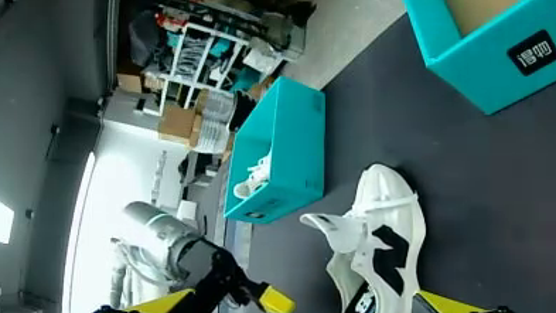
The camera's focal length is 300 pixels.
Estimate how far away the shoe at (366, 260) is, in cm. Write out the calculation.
Real size: about 13.8 cm
Endpoints: (327, 271), (420, 246)
Size in the image = sqrt((420 - 327)^2 + (271 - 246)^2) = 96 px
Distance = focal length * real size / size in the image = 300 * 13.8 / 96 = 43.1 cm
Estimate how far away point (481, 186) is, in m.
0.341
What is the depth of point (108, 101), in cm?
437.0
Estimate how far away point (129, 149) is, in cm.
448.9
